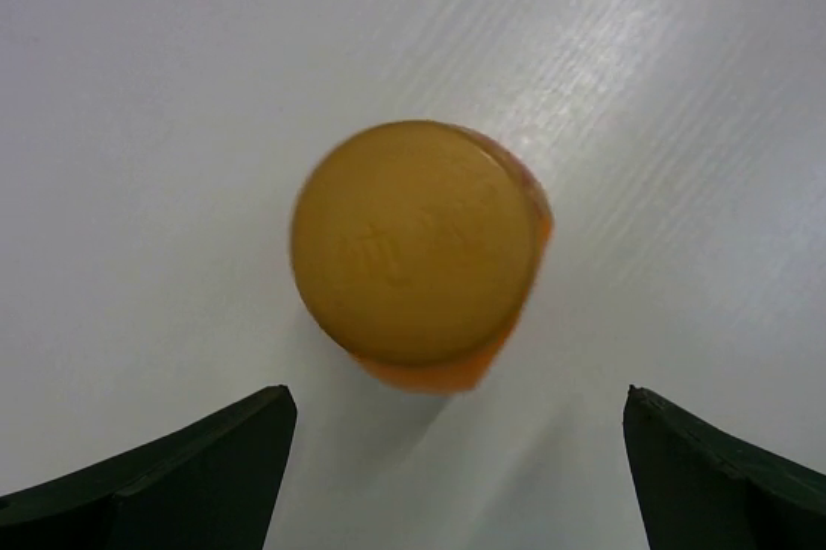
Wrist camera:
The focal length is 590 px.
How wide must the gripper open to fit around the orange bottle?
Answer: 1.4 inches
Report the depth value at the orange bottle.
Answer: 3.3 inches
